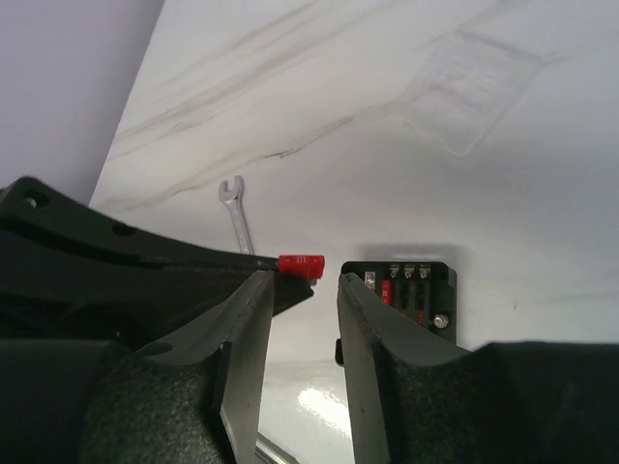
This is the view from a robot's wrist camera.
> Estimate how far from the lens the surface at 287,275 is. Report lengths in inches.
~6.4 inches.
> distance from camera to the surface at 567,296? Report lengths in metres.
~0.258 metres.
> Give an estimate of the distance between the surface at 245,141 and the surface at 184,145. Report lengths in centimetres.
~12.0 centimetres.
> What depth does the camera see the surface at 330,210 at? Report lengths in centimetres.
~37.6 centimetres.
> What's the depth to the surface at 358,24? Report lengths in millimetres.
~408 millimetres.
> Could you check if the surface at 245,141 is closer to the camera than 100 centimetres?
Yes.
